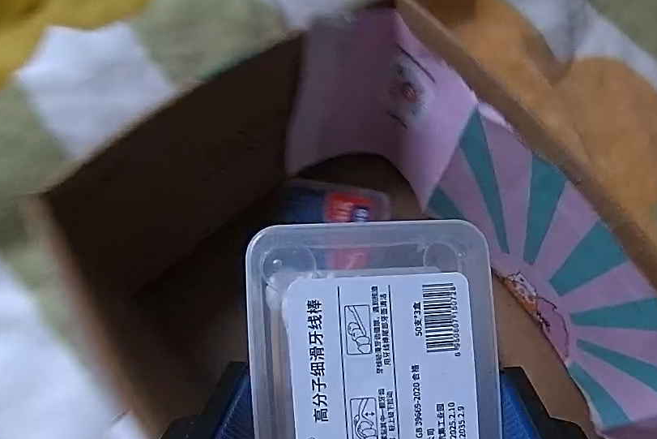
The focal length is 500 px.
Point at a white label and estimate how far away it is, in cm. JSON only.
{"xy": [383, 359], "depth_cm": 10.5}
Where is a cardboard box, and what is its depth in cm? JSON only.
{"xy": [149, 230], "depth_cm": 20.2}
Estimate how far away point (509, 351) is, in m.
0.247
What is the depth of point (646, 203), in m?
0.289
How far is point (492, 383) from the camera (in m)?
0.109
